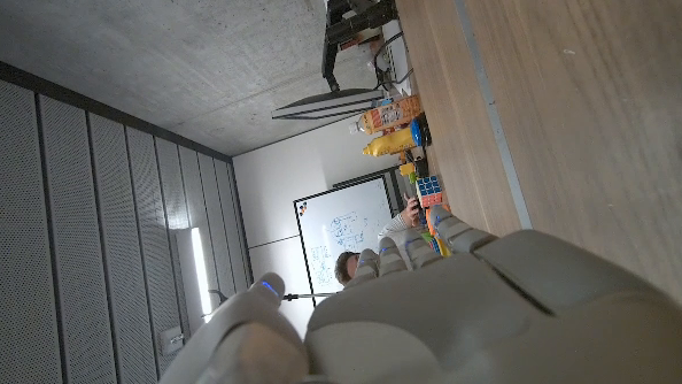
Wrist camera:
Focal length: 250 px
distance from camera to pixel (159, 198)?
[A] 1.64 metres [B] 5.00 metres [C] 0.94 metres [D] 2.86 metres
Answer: [A]
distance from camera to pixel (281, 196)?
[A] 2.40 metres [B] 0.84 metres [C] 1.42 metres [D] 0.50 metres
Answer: [A]
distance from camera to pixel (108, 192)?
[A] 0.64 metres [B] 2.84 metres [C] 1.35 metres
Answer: [C]
